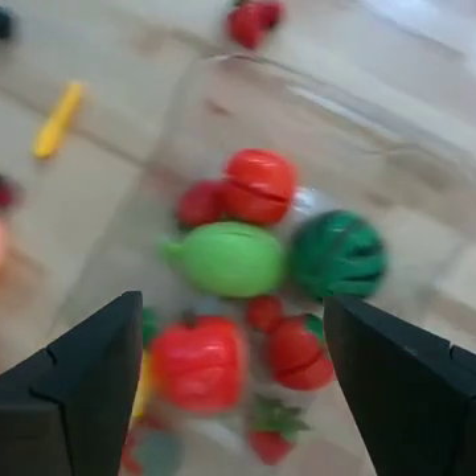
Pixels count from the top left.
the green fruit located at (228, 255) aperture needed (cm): 4.5
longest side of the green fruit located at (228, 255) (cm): 7.1
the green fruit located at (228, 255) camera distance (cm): 26.4
